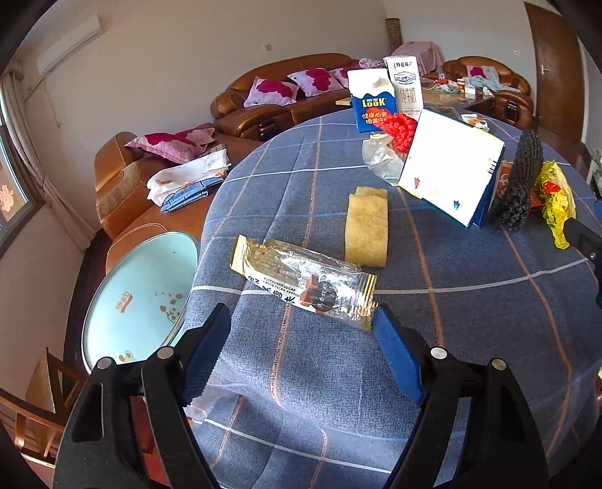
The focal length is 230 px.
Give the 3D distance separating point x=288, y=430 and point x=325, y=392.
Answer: roughly 11.1 centimetres
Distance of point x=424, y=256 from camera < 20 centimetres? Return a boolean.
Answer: True
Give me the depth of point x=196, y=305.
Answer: It's about 15.6 centimetres away.
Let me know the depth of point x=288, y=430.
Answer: 16.1 centimetres or so.
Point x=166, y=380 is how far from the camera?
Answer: 5.4 centimetres, roughly.
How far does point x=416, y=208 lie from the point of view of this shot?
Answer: Depth: 19.3 centimetres.
